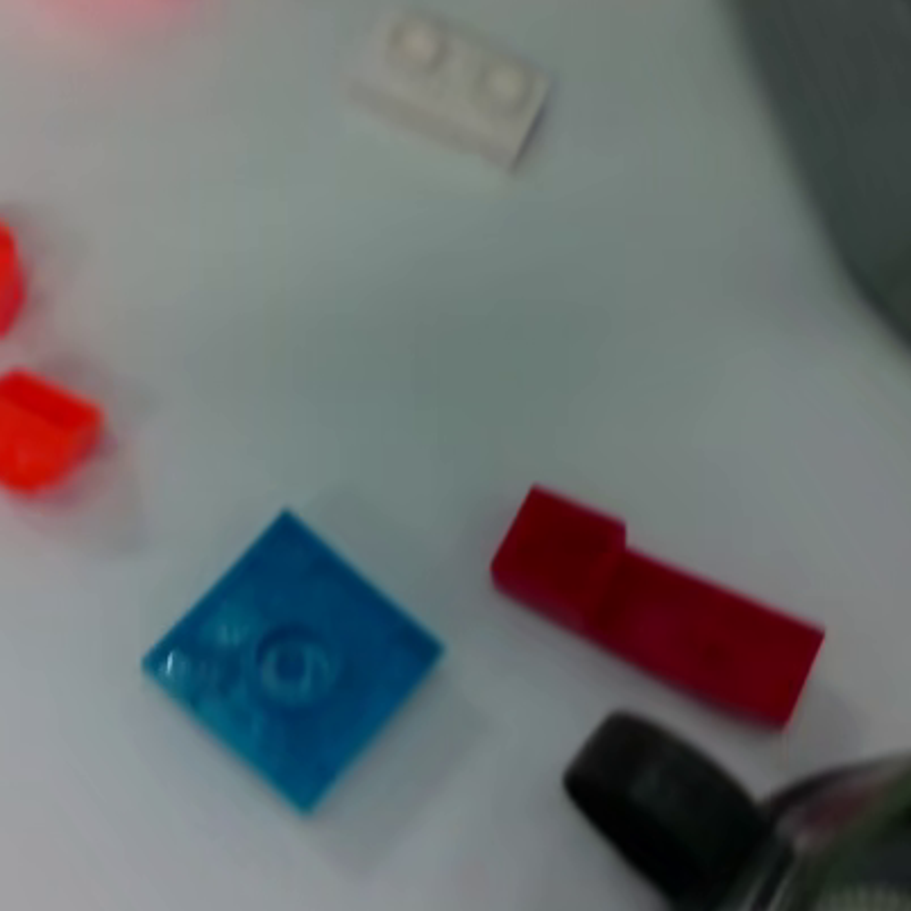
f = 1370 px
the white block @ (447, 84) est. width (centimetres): 2.0
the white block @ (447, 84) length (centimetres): 3.1
